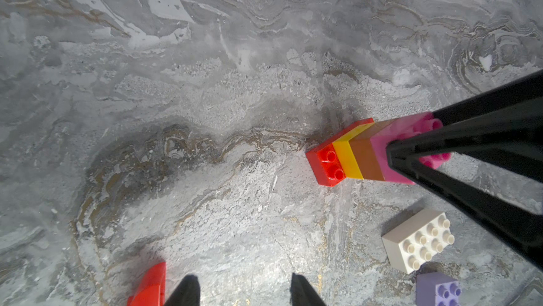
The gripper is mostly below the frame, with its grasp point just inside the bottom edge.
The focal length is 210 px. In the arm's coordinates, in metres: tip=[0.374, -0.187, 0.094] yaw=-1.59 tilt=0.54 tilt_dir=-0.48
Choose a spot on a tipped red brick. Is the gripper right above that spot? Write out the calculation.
Tipped red brick: pixel (144, 304)
Where the gripper would land: (220, 235)
Offset right in the image ~ -0.052 m
Offset up in the image ~ -0.029 m
Image right, in the arm's axes = (cos(yaw), sin(yaw)) = (cos(-1.59), sin(-1.59)) = (-0.019, -1.000)
Image up, in the arm's axes = (-sin(yaw), cos(yaw)) = (1.000, -0.019)
Move = offset right * image right + offset up * image up = -0.052 * (-0.019, -1.000) + (-0.029) * (1.000, -0.019) = (-0.028, 0.053) m
New position = tip + move = (0.374, -0.187) + (-0.028, 0.053) = (0.346, -0.134) m
Distance to move = sqrt((-0.028)**2 + 0.053**2) = 0.060 m
Lined up (within 0.02 m)? 0.060 >= 0.02, so no
